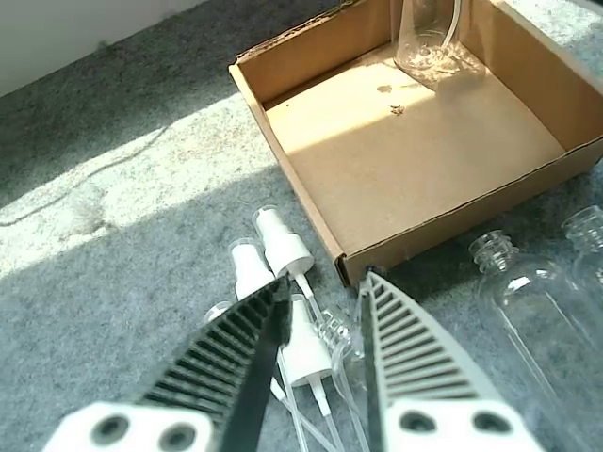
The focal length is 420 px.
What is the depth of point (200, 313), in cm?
24.1
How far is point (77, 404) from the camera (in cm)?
23.3
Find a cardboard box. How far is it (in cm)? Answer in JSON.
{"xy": [397, 164], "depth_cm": 25.3}
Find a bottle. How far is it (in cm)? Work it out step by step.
Position in the image: (543, 317)
Edge pixels: (512, 362), (594, 305)
Size in the image = √((594 − 512)² + (362 − 305)²) = 100 px
Real size ≈ 4.7 cm
Depth = focal length × real size ÷ size in the image = 420 × 4.7 ÷ 100 = 19.7 cm
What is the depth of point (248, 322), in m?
0.112
